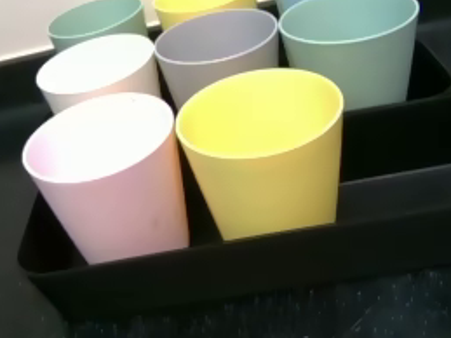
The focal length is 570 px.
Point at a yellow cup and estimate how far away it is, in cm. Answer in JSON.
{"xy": [258, 122], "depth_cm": 30.0}
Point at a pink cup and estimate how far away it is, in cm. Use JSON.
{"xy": [100, 152], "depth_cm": 30.3}
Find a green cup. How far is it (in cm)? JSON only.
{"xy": [375, 18], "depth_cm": 35.7}
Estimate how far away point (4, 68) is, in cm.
49.9
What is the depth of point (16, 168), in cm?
43.6
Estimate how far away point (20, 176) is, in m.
0.422
